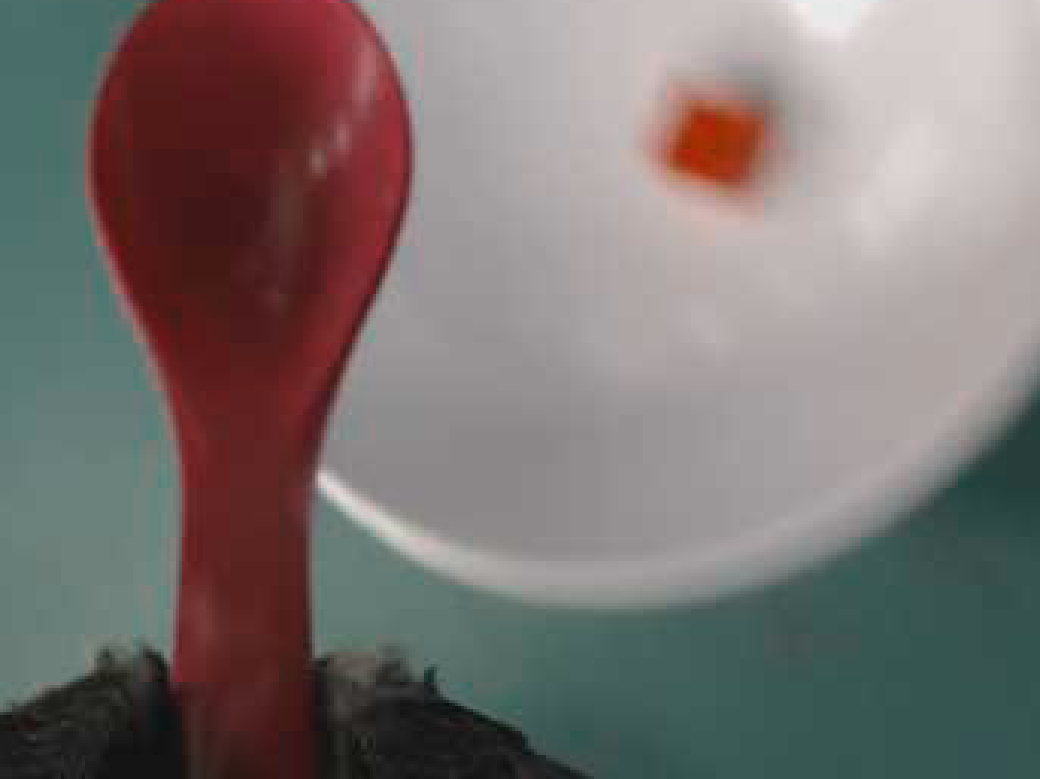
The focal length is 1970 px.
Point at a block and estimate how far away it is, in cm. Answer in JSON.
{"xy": [717, 137], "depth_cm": 30.5}
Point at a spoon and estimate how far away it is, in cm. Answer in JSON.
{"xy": [244, 250], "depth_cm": 16.8}
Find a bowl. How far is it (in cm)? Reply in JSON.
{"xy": [823, 377], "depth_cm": 28.9}
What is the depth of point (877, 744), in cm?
32.4
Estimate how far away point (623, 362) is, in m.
0.312
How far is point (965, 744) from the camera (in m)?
0.315
